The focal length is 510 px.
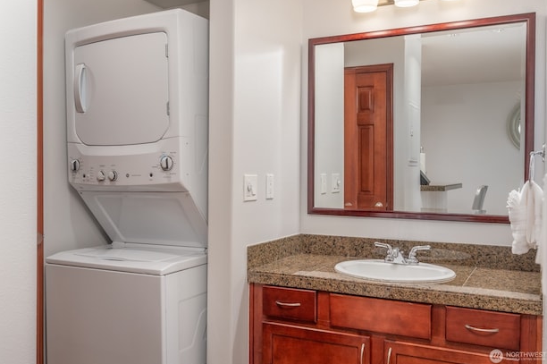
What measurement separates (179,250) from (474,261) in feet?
4.43

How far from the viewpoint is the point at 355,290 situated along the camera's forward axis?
200 centimetres

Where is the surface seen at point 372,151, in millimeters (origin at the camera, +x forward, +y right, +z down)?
(2560, 493, -152)

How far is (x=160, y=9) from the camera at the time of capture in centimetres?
276

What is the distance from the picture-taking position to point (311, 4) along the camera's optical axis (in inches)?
106

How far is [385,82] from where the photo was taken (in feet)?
8.29

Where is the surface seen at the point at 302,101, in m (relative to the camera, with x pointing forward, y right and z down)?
(2.73, 0.15, -0.43)

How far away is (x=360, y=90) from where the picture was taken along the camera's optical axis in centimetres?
259

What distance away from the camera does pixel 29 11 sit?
1076 mm

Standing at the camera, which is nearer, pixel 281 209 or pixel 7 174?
pixel 7 174

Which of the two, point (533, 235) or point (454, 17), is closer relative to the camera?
point (533, 235)

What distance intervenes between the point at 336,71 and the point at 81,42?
125cm

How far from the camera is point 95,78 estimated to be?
2342 millimetres

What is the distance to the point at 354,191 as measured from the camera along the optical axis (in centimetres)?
259

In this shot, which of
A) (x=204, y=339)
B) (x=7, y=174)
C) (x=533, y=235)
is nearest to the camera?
(x=7, y=174)

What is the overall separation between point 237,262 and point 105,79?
1.02m

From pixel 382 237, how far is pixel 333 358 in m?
0.71

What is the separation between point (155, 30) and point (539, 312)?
5.94ft

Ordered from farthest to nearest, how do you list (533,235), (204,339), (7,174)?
(204,339), (533,235), (7,174)

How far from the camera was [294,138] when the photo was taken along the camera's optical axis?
2.67 m

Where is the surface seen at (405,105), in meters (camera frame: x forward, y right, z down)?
(2.48, 0.64, -0.37)

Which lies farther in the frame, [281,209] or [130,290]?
[281,209]

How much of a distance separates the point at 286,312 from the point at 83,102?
52.2 inches
